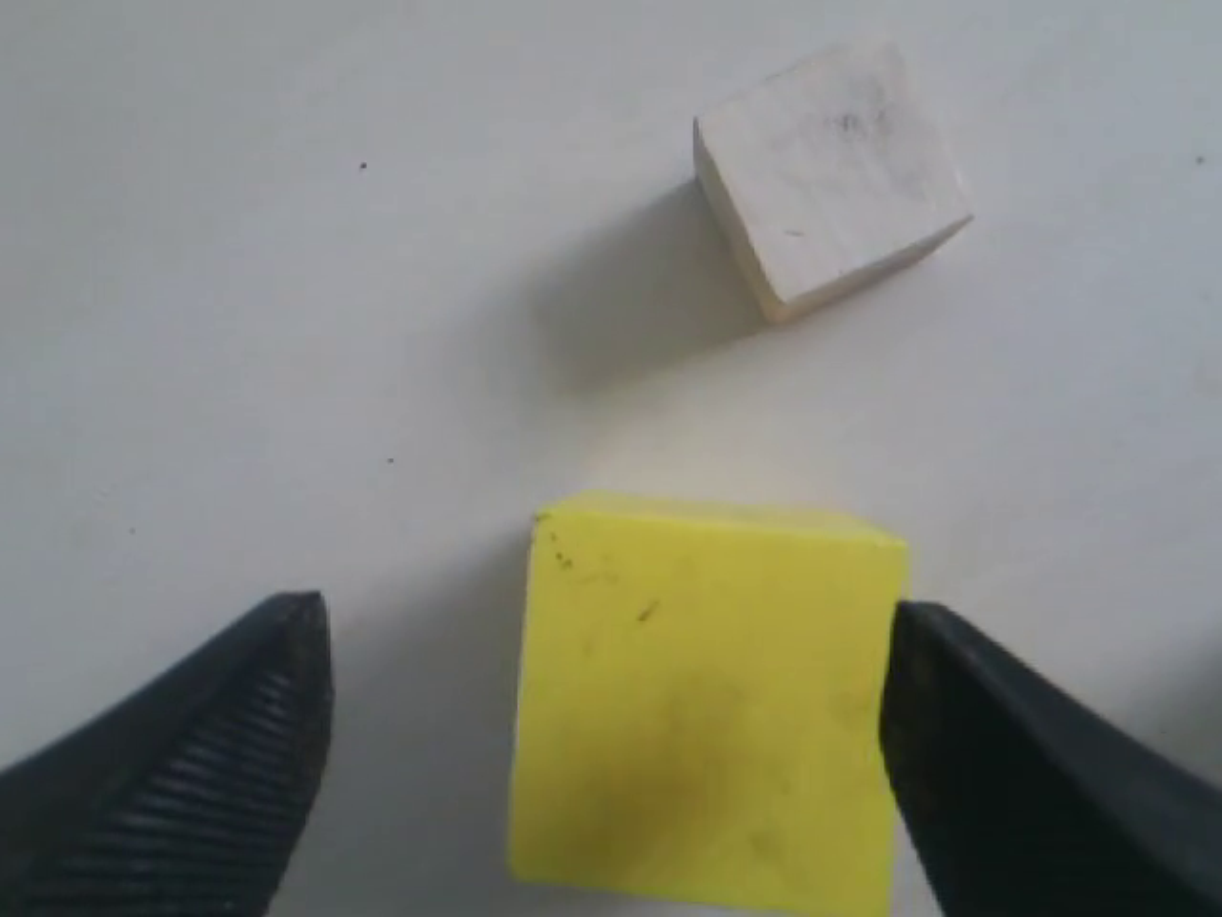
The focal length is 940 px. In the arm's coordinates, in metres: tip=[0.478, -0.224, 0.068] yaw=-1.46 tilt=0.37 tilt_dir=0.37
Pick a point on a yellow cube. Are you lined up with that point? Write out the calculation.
Yellow cube: pixel (697, 763)
Where the gripper would land: (635, 618)
Error right in the image: about 0.010 m
Error up in the image: about -0.021 m
Image right, in the arm's axes = (cos(yaw), sin(yaw)) = (cos(-1.46), sin(-1.46)) = (0.111, -0.994)
Image up, in the arm's axes = (-sin(yaw), cos(yaw)) = (0.994, 0.111)
Move = error right * image right + error up * image up = 0.010 * (0.111, -0.994) + (-0.021) * (0.994, 0.111) = (-0.020, -0.012) m
Target = tip + move = (0.478, -0.224) + (-0.020, -0.012) = (0.458, -0.236) m
Length of the move = sqrt((-0.020)^2 + (-0.012)^2) = 0.023 m
Lined up (within 0.02 m)? 0.023 >= 0.02, so no
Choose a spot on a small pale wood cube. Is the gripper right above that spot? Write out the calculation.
Small pale wood cube: pixel (825, 170)
Where the gripper would land: (635, 618)
Error right in the image: about 0.032 m
Error up in the image: about 0.076 m
Image right, in the arm's axes = (cos(yaw), sin(yaw)) = (cos(-1.46), sin(-1.46)) = (0.111, -0.994)
Image up, in the arm's axes = (-sin(yaw), cos(yaw)) = (0.994, 0.111)
Move = error right * image right + error up * image up = 0.032 * (0.111, -0.994) + 0.076 * (0.994, 0.111) = (0.079, -0.023) m
Target = tip + move = (0.478, -0.224) + (0.079, -0.023) = (0.557, -0.247) m
Length of the move = sqrt(0.079^2 + (-0.023)^2) = 0.082 m
Lined up (within 0.02 m)? 0.082 >= 0.02, so no
